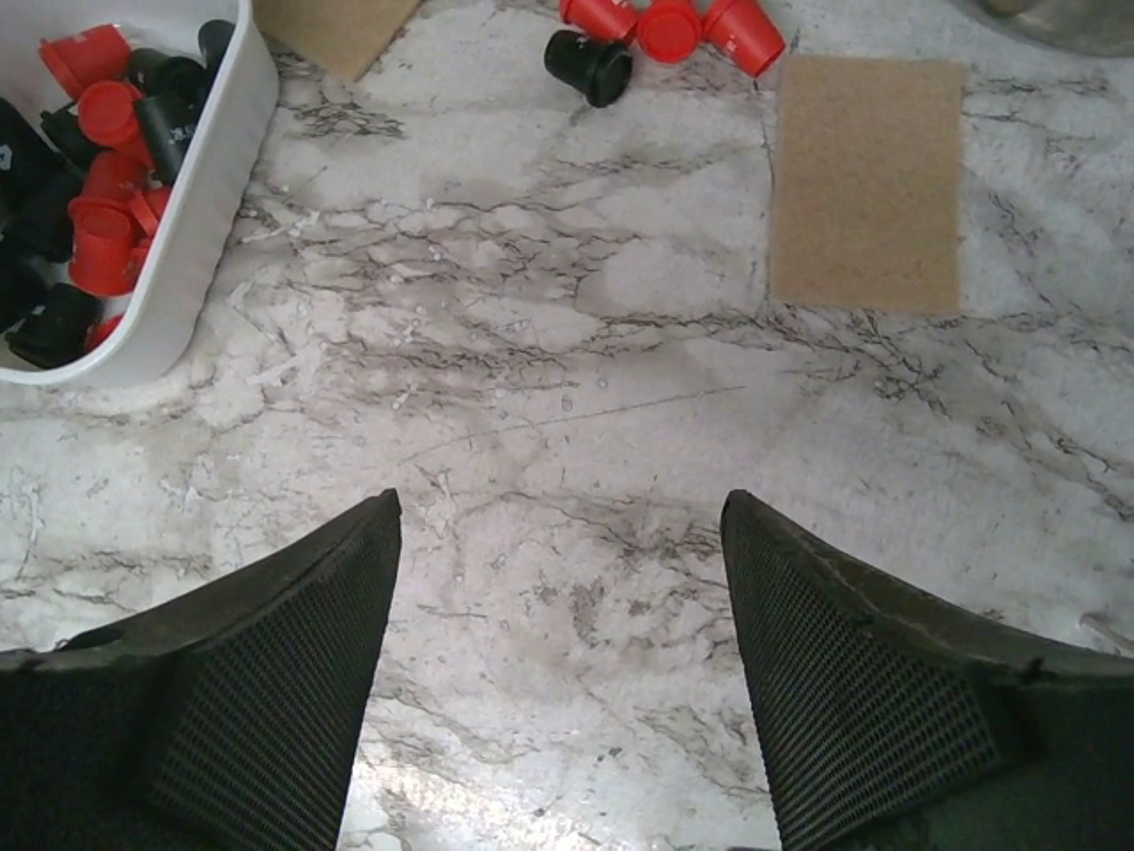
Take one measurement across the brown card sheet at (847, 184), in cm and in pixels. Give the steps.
Actual size ≈ 9.9 cm
Edges: (775, 182), (957, 188)
Size in the image = √((957 - 775)² + (188 - 182)²) = 182 px
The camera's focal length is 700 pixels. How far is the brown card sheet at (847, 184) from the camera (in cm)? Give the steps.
Depth = focal length · actual size / size in the image = 700 · 9.9 / 182 = 38.1 cm
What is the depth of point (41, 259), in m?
0.392
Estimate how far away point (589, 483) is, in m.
0.365
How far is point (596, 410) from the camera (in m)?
0.372
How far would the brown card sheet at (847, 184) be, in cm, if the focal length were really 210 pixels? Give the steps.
Depth = focal length · actual size / size in the image = 210 · 9.9 / 182 = 11.4 cm
